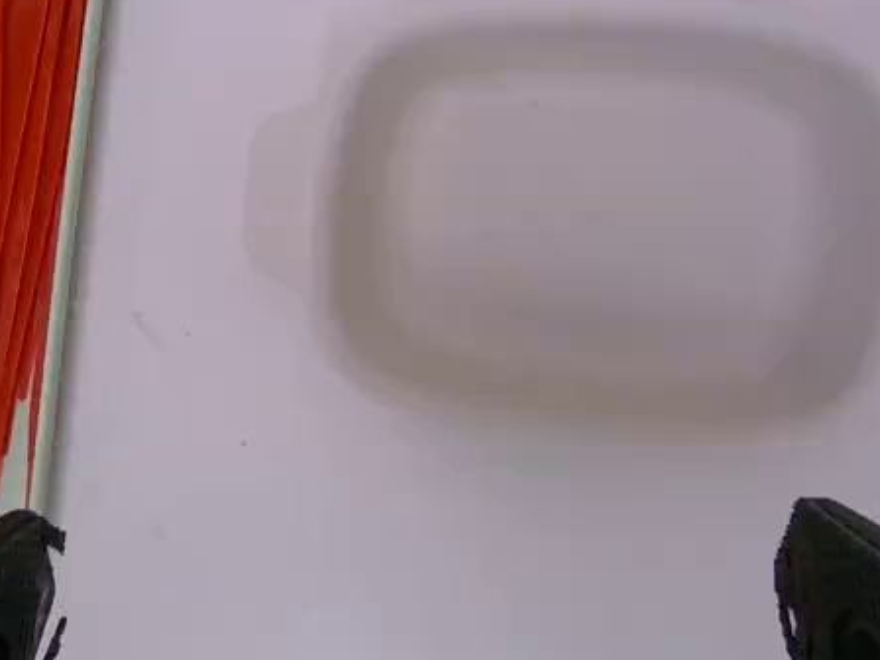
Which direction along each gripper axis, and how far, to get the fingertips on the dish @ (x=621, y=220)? right by 0.074 m, down by 0.036 m, forward by 0.193 m
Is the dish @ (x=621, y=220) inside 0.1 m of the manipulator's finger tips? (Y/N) N
